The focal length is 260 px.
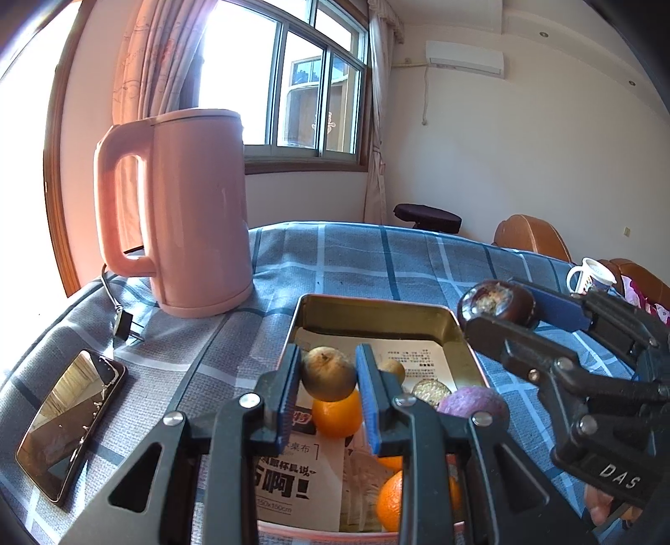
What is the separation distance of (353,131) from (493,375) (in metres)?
2.31

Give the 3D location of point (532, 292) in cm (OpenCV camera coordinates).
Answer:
(11.1, 0.3, 10.6)

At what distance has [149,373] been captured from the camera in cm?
18.0

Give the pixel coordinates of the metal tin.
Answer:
(457, 331)

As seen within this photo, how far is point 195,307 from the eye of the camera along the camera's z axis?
261 mm

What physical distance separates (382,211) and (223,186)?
7.551 feet

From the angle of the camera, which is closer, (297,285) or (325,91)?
(297,285)

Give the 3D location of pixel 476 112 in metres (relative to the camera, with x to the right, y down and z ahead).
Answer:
(1.405, -1.638, 1.692)

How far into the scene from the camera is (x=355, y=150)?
2.06 meters

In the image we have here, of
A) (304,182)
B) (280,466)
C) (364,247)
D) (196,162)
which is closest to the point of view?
(280,466)

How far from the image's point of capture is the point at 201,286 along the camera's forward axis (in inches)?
10.19

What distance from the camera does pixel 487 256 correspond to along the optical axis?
0.41 metres

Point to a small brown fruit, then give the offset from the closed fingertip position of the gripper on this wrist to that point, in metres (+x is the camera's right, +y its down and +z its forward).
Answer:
[329,373], offset (0.001, 0.003, -0.025)

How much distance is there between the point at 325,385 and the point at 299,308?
0.409ft

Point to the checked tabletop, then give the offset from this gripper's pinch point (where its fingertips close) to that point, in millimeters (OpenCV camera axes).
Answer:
[419, 260], offset (147, -77, 258)

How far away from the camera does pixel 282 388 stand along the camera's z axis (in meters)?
0.09

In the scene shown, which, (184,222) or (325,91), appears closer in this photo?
(184,222)

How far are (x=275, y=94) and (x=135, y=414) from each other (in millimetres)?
1527

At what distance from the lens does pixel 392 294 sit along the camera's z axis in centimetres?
33.8

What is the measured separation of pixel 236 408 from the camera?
0.235ft
